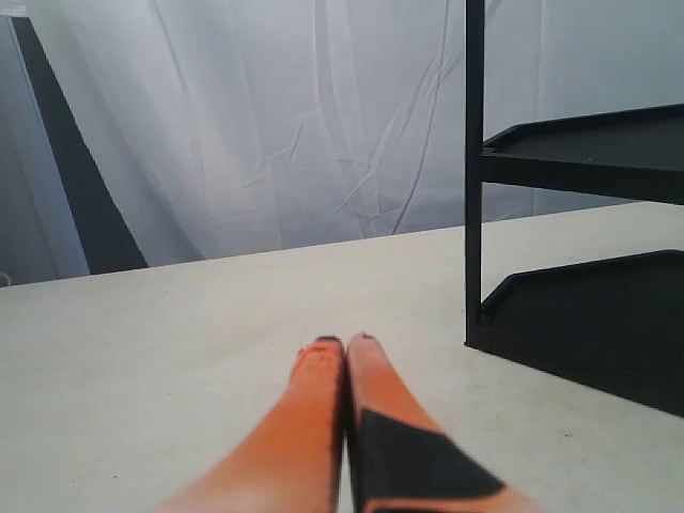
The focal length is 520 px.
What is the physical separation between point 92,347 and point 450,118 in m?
0.559

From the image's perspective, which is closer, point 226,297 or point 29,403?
point 29,403

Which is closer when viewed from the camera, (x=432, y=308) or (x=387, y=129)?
(x=432, y=308)

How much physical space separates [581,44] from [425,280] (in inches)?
16.72

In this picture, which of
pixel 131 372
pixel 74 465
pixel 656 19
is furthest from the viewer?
pixel 656 19

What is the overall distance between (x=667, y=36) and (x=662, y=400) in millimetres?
581

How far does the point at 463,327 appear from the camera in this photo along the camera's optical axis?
19.99 inches

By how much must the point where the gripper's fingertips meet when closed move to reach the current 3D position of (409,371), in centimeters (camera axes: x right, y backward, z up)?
(5.8, -33.4, -8.7)

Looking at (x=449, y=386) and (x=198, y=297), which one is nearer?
(x=449, y=386)

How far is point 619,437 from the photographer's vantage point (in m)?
0.369

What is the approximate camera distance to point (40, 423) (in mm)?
439

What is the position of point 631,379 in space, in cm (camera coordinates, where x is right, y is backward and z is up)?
(21.6, -39.4, -10.9)

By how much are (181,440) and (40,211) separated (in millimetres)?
569

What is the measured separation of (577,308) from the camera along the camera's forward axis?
497 millimetres

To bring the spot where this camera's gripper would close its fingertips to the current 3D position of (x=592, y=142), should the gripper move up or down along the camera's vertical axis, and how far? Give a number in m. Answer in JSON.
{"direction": "up", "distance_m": 0.100}

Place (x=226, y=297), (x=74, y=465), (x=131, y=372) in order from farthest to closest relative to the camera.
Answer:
(x=226, y=297) → (x=131, y=372) → (x=74, y=465)

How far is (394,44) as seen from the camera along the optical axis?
2.413ft

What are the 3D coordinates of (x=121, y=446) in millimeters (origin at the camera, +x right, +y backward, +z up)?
(-167, -406, -163)

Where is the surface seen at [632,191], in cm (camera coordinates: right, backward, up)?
(18.0, -32.7, 2.5)

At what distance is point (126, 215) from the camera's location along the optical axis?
81.5 centimetres

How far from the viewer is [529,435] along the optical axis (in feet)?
1.246

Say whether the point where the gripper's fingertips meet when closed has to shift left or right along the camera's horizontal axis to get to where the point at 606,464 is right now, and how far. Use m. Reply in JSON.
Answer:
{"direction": "right", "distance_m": 0.174}

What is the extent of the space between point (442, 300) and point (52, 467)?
1.228 feet

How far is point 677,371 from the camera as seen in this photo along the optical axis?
39.6cm

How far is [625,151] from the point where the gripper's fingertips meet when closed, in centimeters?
32.4

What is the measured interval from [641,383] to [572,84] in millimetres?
512

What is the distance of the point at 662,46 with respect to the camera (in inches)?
29.50
